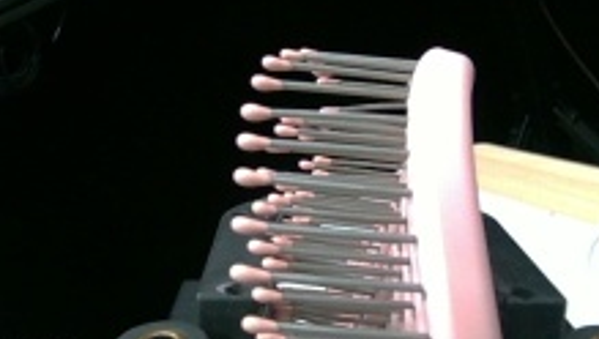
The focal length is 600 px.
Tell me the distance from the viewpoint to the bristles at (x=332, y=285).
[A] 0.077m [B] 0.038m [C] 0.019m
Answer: [A] 0.077m
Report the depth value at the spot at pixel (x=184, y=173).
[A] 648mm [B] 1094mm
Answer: [B] 1094mm
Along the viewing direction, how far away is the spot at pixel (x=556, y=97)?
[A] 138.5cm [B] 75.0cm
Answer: [A] 138.5cm
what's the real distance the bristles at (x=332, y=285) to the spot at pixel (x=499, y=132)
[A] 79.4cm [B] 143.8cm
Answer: [B] 143.8cm
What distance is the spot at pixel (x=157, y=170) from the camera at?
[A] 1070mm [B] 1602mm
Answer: [A] 1070mm
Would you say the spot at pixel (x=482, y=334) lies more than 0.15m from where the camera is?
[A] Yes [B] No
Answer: [B] No
